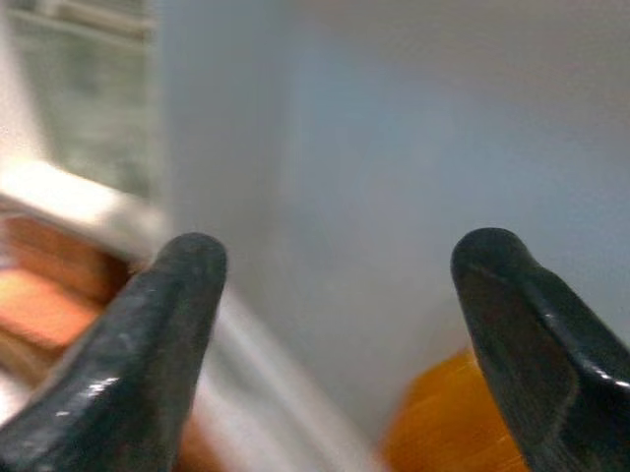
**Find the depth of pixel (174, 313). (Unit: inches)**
2.6

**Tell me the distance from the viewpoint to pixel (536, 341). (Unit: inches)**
2.7

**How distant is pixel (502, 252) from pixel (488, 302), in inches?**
0.4

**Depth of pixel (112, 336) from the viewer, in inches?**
2.4

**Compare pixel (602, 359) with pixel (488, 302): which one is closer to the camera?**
pixel (602, 359)

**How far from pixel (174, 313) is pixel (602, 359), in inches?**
2.6

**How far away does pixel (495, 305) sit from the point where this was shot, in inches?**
3.2

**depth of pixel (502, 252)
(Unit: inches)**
3.4

